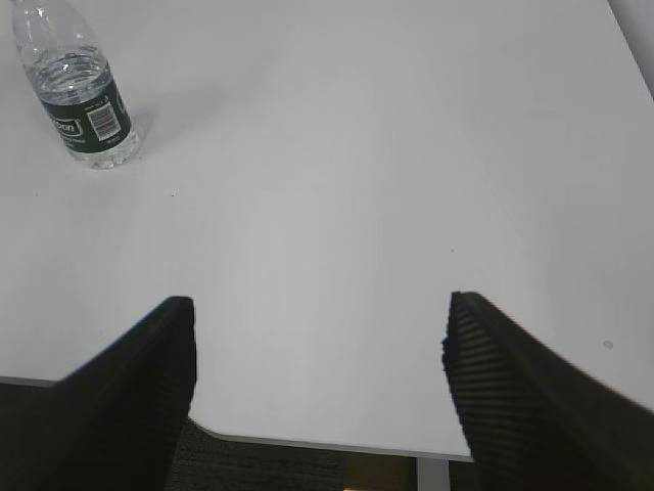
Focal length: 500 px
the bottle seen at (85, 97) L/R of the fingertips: Left
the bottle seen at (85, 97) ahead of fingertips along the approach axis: 29.0 cm
